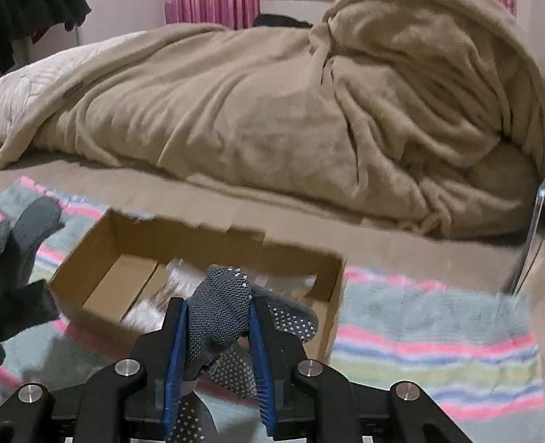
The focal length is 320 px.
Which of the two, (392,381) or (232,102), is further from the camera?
(232,102)

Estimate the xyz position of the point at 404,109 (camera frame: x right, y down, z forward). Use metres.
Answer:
(0.197, -0.159, 0.426)

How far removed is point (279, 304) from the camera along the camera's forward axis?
137 mm

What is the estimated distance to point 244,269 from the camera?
1.030 feet

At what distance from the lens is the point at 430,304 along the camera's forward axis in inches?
12.89

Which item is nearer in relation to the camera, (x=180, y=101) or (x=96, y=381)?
(x=96, y=381)

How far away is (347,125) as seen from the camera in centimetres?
46.6

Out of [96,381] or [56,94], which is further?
[56,94]

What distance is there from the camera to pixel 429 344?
29.7 cm

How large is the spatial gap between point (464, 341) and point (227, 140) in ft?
1.408

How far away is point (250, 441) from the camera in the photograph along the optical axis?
0.690 feet

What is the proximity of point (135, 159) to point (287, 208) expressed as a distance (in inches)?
12.32

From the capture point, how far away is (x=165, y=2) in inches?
94.65

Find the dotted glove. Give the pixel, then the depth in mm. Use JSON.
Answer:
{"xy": [216, 334], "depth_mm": 112}

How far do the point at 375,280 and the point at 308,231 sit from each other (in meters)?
0.147

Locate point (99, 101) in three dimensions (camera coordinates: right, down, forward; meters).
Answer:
(-0.326, -0.237, 0.531)

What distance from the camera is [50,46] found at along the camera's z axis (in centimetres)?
130.4

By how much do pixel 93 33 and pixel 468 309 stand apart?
2.578 meters
